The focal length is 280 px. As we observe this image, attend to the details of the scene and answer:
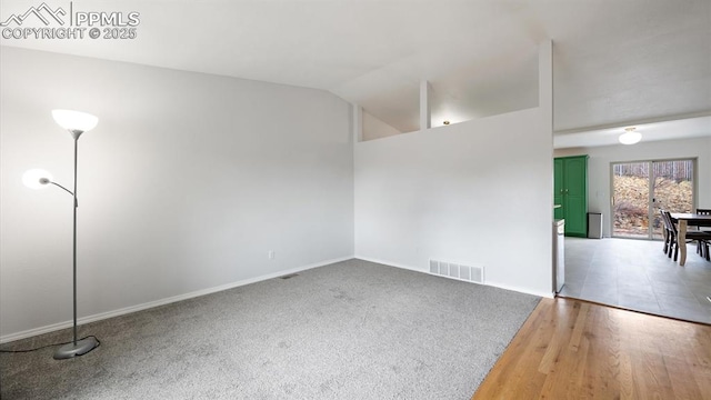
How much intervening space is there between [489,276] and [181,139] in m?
4.22

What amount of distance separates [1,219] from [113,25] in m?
1.98

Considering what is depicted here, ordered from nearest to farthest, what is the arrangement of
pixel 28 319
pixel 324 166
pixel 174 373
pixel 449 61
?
pixel 174 373 < pixel 28 319 < pixel 449 61 < pixel 324 166

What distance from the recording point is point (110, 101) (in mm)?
2941

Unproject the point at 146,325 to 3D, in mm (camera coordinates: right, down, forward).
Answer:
(-2016, 1203, 2705)

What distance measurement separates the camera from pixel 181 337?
8.02ft

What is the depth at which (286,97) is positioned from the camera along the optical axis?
4.36m

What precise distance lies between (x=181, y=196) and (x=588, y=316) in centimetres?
455

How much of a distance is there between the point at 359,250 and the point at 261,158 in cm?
245

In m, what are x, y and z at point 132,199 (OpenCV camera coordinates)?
(-2.43, -0.01, 3.07)

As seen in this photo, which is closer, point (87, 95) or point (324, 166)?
point (87, 95)

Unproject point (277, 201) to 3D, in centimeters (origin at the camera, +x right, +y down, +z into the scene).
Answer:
(-119, 3, 426)

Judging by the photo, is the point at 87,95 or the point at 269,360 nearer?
the point at 269,360

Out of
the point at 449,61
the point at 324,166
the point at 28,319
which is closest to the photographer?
the point at 28,319

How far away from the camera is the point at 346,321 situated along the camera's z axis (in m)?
2.68

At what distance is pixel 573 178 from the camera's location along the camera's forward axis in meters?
7.56

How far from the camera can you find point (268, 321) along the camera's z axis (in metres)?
2.71

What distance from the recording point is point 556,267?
10.8 ft

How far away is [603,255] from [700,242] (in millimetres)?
1595

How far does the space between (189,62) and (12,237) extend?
2.35 metres

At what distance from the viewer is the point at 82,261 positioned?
2.82 metres

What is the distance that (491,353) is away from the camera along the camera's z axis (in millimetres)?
2109

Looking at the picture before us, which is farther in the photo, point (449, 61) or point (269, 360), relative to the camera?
point (449, 61)
